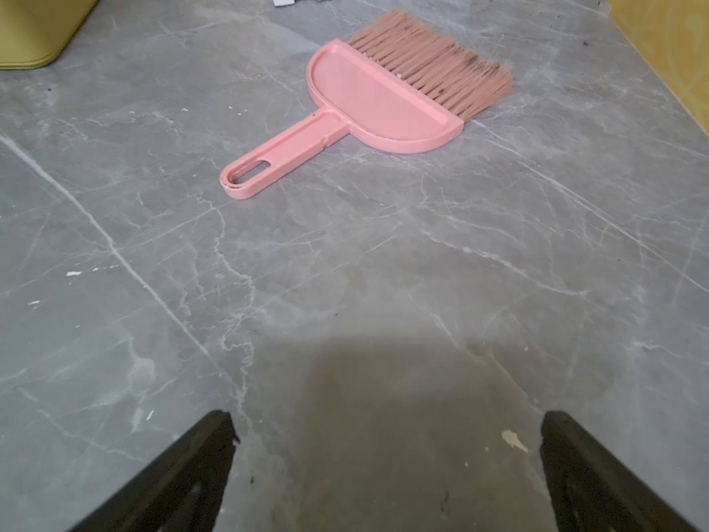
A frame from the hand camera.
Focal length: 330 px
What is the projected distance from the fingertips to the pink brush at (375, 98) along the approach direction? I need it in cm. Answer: 17.9cm.
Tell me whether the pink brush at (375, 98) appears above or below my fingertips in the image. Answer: Above.
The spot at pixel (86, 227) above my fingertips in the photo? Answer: Yes.
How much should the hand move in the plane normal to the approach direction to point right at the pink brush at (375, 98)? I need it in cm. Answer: Left: 0.6cm, up: 6.8cm.
